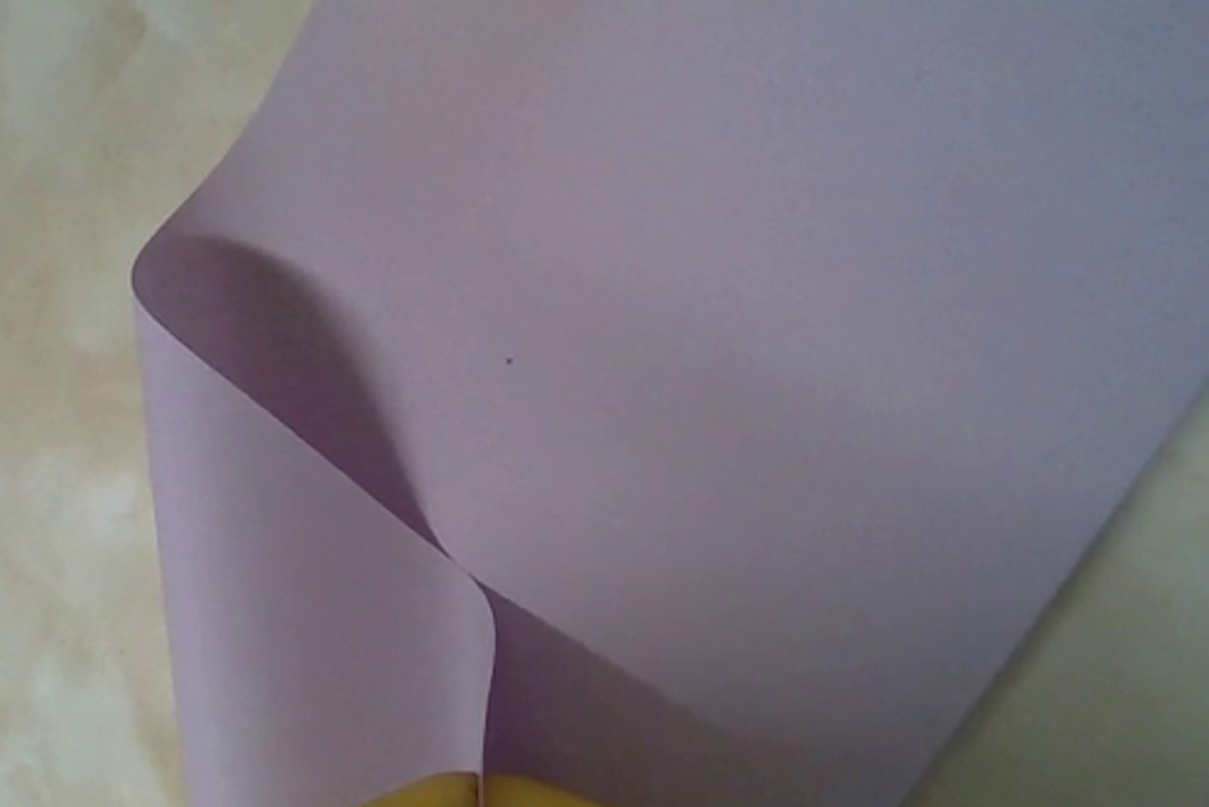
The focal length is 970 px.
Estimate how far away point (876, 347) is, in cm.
8.2
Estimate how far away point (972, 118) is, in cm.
7.9
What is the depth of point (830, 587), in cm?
8.2
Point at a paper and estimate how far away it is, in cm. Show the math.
Position in the image: (749, 285)
Edge pixels: (145, 376), (1207, 376)
Size in pixels = 1207 - 145 = 1062 px
Actual size: about 10.5 cm
Depth = focal length * actual size / size in pixels = 970 * 10.5 / 1062 = 9.6 cm
